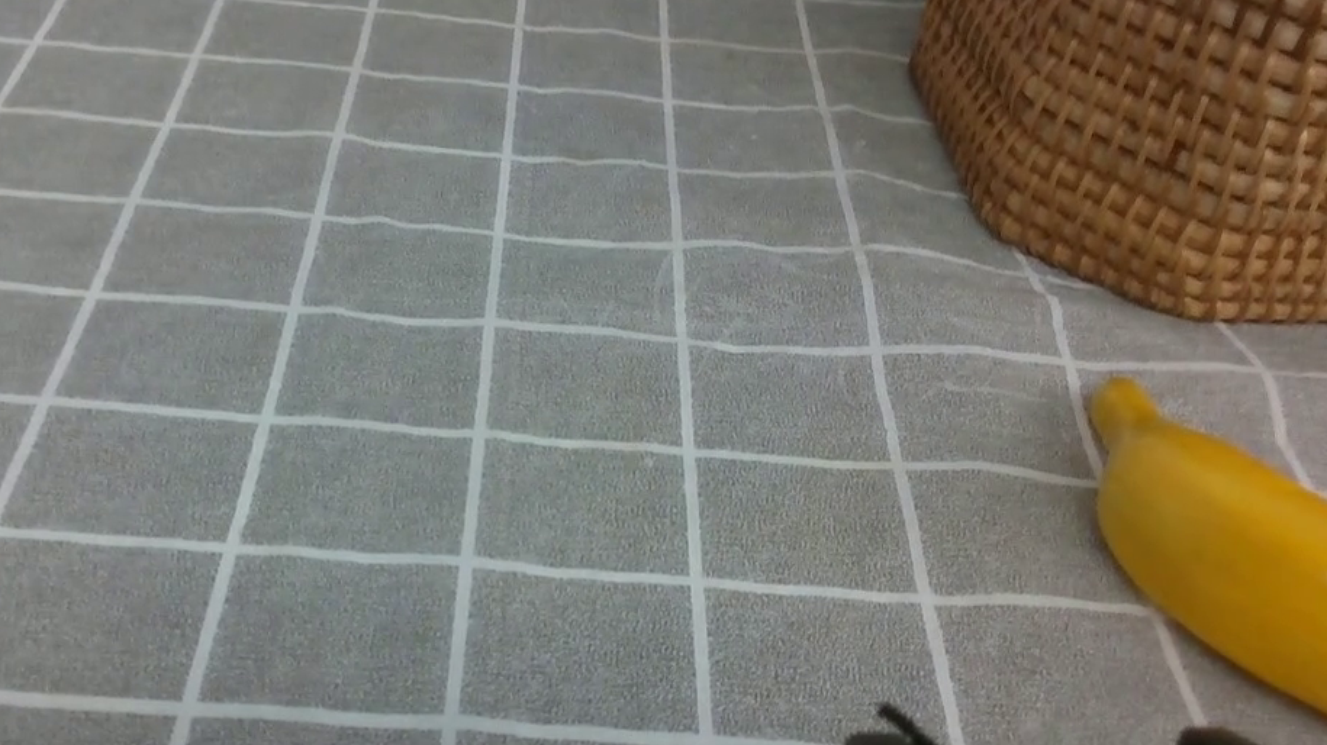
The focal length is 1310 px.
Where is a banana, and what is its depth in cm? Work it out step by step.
Location: (1313, 594)
Endpoints: (1231, 659), (1319, 498)
Size in the image = sqrt((1319 - 1231)^2 + (659 - 498)^2) = 183 px
True size ≈ 3.5 cm
Distance = focal length * true size / size in the image = 1310 * 3.5 / 183 = 25.1 cm
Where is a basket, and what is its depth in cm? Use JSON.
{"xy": [1189, 106], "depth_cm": 30.8}
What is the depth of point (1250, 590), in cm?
24.5
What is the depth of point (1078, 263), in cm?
34.3
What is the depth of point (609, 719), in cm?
23.8
